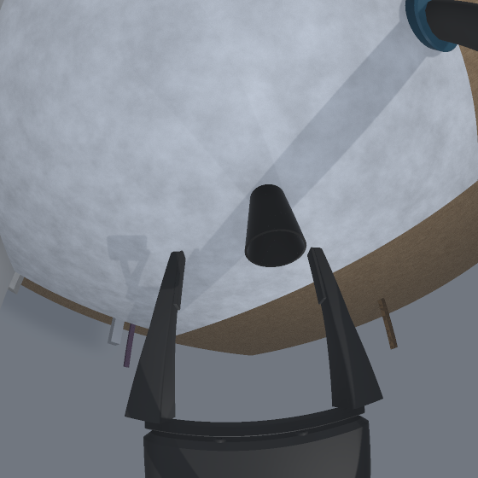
Q1. how far forward along the gripper's axis is the cup relative to the finger tips
[mm] A rough figure will do. Leave out the unit.
A1. 90

Q2. Test item: indicate whether the cup is located left or right of the gripper.
A2. right

Q3. The spot at pixel column 121, row 152 sits on which side of the fingers, left or right?
A3. left

Q4. What is the separation between the fingertips and the spot at pixel column 108, row 237? [mm] A rough figure will do. Leave out the unit.
A4. 368

